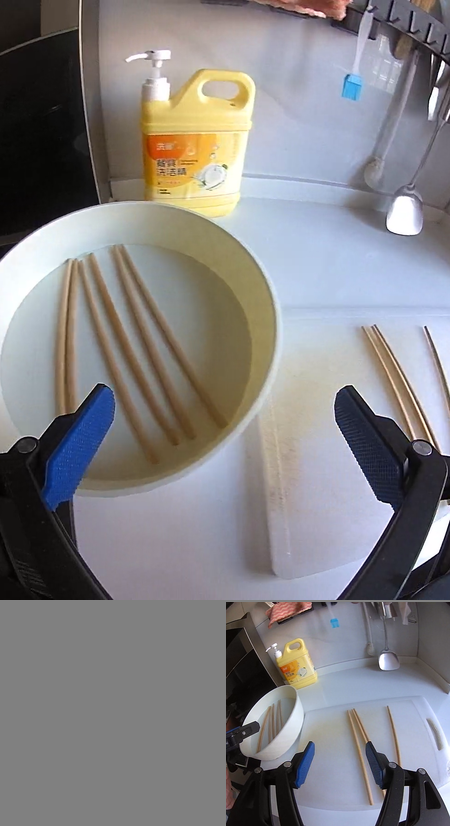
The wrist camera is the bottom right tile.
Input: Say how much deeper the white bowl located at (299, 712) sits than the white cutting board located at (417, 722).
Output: 7.0 cm.
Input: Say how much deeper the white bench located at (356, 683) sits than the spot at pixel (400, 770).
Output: 32.3 cm.
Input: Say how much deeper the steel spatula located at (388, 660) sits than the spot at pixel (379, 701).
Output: 7.6 cm.
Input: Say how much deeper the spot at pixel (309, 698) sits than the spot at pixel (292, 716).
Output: 15.4 cm.
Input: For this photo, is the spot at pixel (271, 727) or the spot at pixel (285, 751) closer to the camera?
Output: The spot at pixel (285, 751).
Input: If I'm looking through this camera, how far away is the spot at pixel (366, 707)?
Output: 28.6 cm.
